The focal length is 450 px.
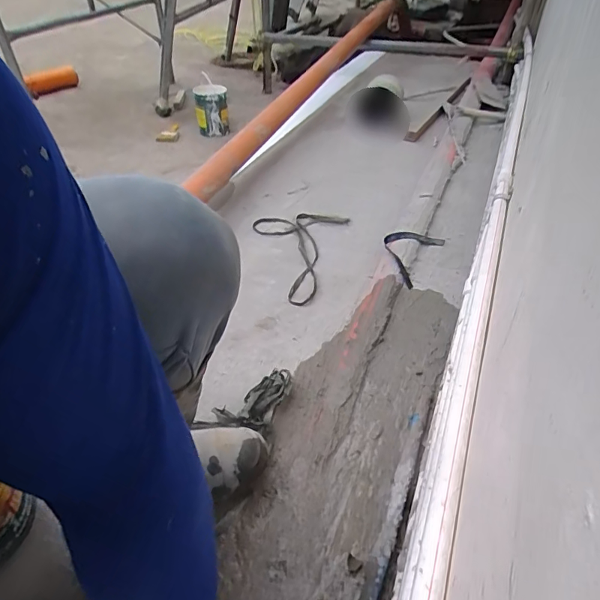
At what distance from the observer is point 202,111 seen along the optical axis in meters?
1.959

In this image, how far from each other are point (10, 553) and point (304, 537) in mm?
411

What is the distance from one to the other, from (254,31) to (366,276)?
151.9 cm

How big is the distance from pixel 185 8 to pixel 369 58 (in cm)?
84.9

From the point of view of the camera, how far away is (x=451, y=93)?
1772 millimetres

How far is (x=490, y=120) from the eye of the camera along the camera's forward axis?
1677 mm

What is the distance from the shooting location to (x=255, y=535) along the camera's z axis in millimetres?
646

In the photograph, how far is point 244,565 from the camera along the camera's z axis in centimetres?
61.8

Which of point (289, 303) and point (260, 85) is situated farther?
point (260, 85)

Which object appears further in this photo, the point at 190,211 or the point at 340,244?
the point at 340,244

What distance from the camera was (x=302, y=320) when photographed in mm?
968

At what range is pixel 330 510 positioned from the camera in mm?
672

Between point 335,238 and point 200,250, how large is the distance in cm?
82.1

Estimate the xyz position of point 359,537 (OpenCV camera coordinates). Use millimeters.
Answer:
(85, 338, 645)

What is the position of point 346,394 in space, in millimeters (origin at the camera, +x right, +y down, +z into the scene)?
(85, 172, 821)

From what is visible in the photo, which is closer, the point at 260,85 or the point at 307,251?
the point at 307,251

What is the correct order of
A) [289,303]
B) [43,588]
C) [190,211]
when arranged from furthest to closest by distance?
1. [289,303]
2. [43,588]
3. [190,211]

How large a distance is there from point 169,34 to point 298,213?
4.069 feet

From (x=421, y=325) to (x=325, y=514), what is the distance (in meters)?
0.444

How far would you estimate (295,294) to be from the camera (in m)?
1.023

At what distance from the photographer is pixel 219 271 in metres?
0.397

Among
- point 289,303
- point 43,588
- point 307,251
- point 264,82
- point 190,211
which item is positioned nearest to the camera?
point 190,211

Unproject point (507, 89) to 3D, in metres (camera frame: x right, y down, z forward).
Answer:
(0.894, -0.907, 1.950)
